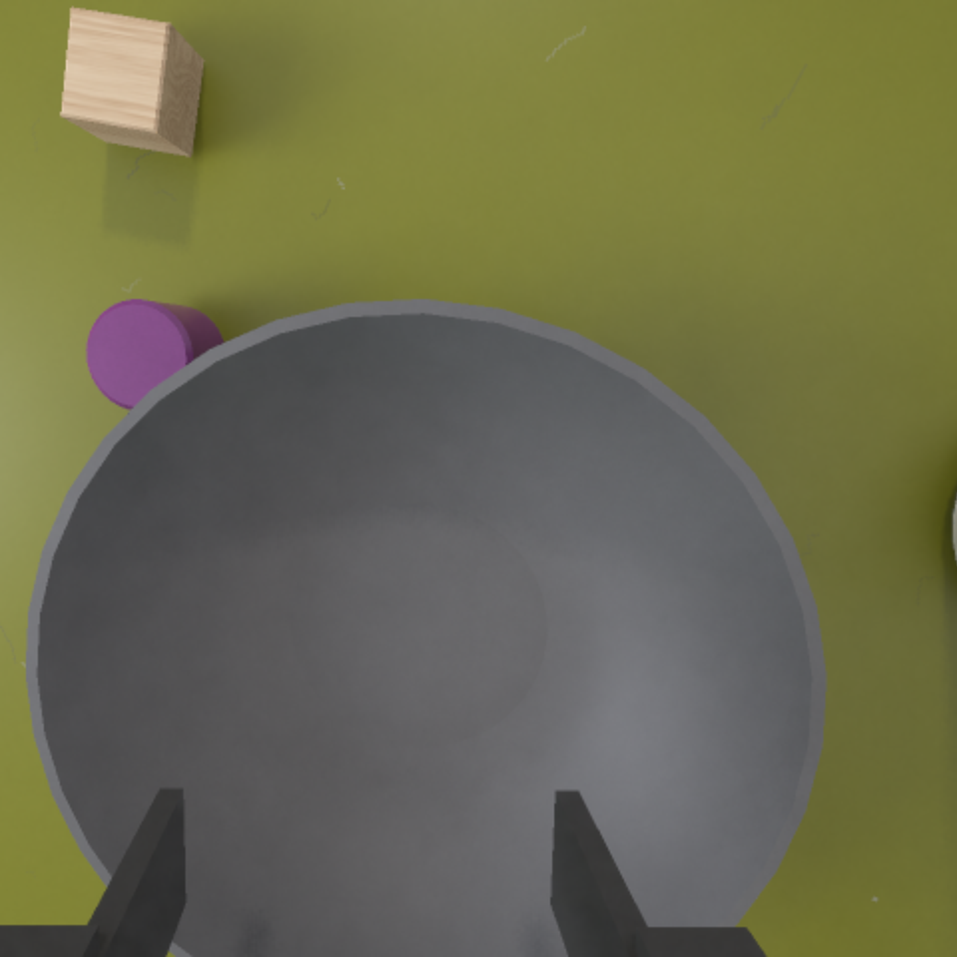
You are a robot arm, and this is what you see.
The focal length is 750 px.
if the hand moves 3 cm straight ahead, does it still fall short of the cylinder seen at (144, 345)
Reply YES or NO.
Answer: YES
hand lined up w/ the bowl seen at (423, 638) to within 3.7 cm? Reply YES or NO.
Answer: YES
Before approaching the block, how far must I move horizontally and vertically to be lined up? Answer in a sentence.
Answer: The offset is 5.9 cm left and 15.8 cm up.
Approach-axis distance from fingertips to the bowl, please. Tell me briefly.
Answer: 9.0 cm.
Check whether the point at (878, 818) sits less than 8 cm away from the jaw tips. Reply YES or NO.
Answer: NO
